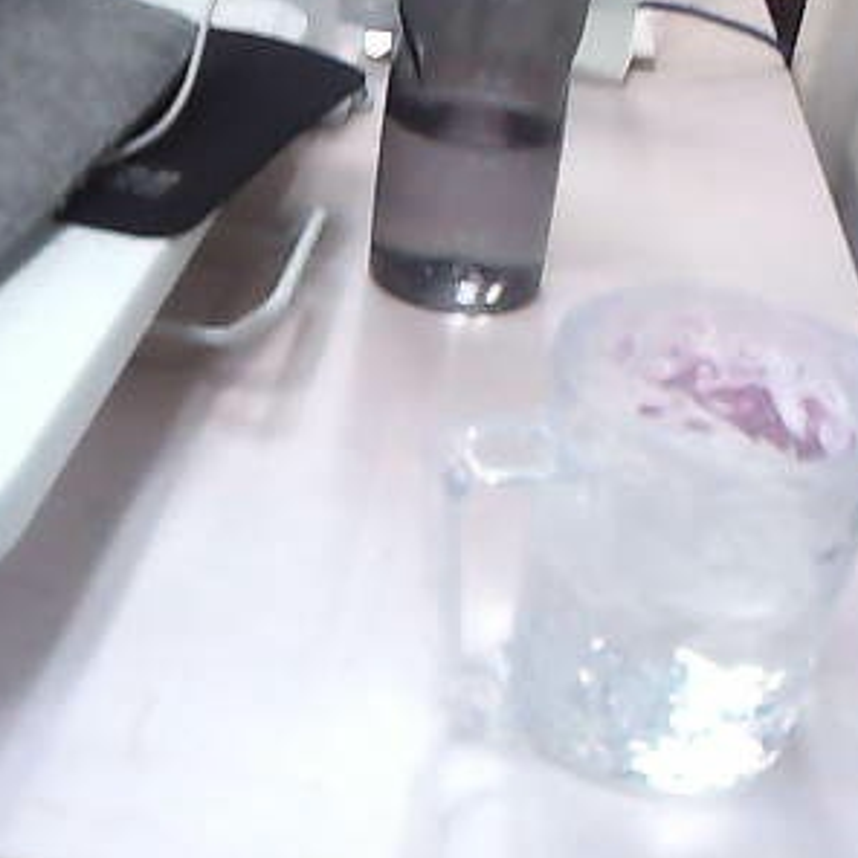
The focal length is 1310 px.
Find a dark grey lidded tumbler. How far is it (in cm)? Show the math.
Pixel: (479, 36)
Endpoints: (398, 9), (577, 46)
Apparent size = sqrt((577 - 398)**2 + (46 - 9)**2) = 183 px
Physical size ~ 6.6 cm
Distance from the camera = focal length * physical size / apparent size = 1310 * 6.6 / 183 = 47.2 cm
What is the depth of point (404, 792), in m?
0.308
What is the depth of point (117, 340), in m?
0.361
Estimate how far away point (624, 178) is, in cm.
65.4
